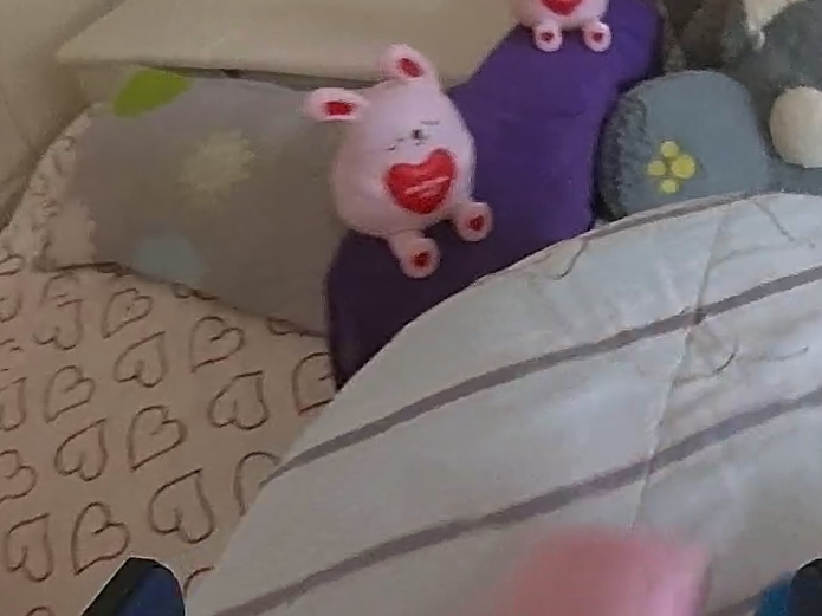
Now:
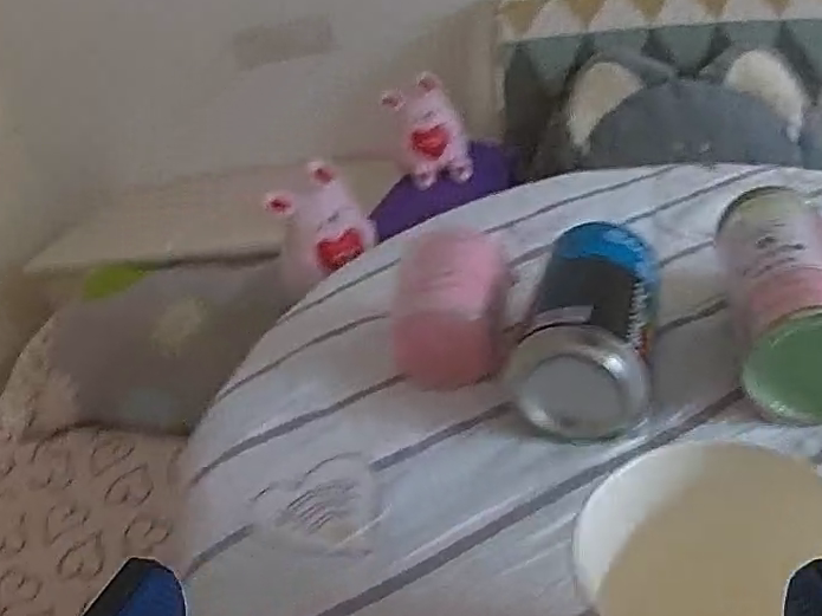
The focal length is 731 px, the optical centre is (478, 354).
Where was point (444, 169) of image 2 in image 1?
[574, 29]
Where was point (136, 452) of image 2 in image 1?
[154, 313]
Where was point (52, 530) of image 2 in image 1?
[54, 405]
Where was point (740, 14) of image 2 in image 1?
out of view
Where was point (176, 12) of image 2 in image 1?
out of view
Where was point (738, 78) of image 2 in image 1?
out of view
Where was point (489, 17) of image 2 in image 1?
out of view
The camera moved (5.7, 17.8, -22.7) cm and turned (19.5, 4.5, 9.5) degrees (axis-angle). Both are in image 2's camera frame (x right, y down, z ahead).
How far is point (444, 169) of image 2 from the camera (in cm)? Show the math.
In image 1: (574, 29)
Lens distortion: too large to triangulate
Estimated depth ≈ 106.4 cm
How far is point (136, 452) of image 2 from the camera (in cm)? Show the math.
In image 1: (154, 313)
Lens distortion: too large to triangulate
Estimated depth ≈ 110.8 cm
